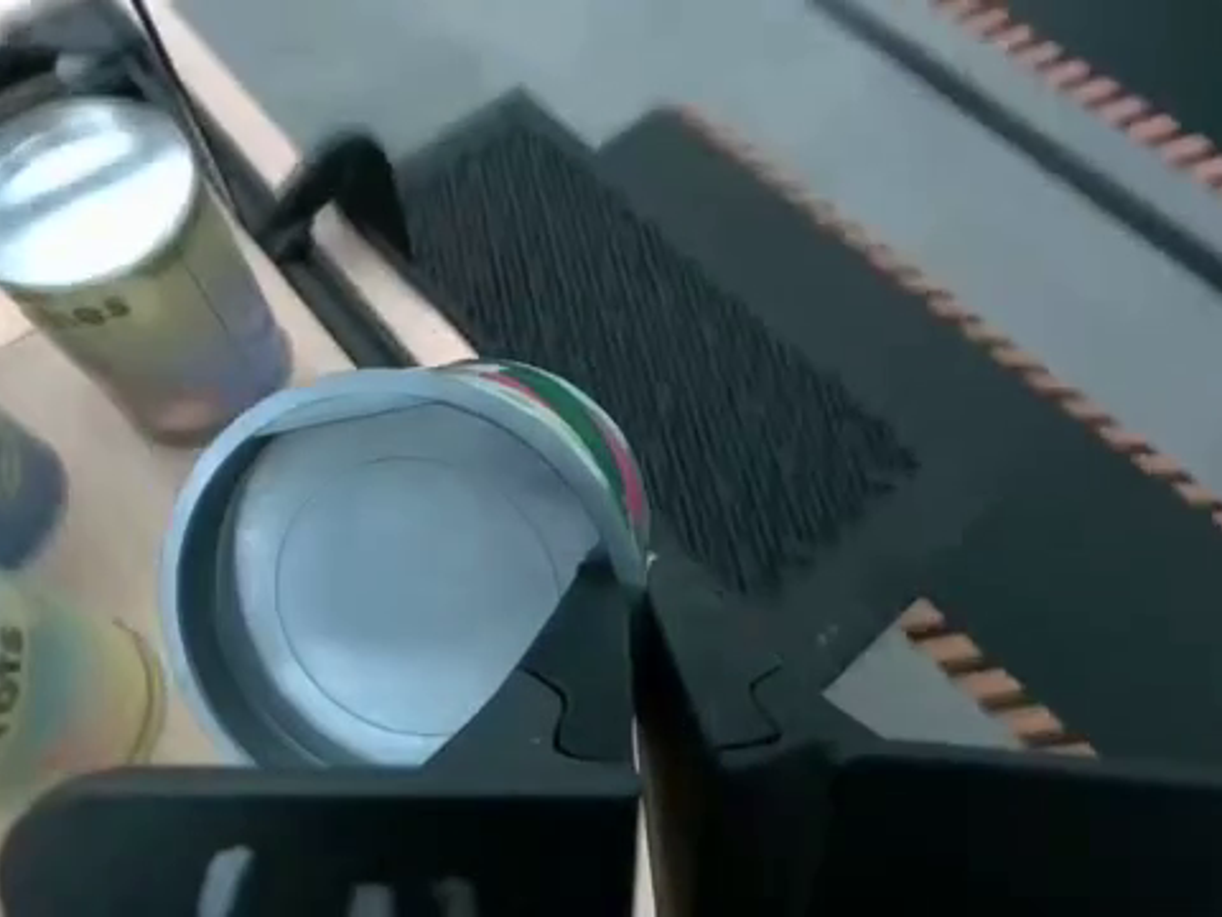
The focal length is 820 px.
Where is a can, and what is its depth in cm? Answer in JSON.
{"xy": [87, 217], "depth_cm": 22.8}
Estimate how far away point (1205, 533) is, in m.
1.198
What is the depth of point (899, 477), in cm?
63.6
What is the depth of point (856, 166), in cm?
155.2
